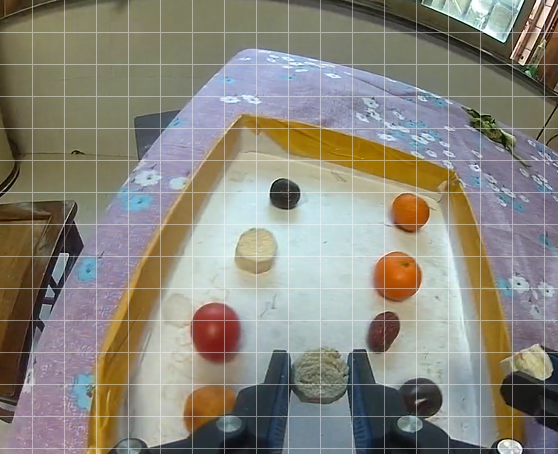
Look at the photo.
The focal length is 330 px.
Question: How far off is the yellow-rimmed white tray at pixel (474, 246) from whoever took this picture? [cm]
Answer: 24.4

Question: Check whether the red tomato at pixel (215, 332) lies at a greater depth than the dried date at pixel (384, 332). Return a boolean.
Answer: False

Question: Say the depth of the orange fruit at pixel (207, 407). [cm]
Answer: 13.7

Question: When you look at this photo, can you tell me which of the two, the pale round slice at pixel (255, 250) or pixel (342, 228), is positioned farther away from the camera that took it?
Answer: pixel (342, 228)

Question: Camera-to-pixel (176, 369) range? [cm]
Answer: 17.3

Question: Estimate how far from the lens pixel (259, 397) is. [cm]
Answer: 8.8

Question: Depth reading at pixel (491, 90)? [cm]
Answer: 113.0

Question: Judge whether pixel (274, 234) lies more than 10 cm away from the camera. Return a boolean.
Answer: True

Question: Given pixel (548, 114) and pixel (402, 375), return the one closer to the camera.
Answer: pixel (402, 375)

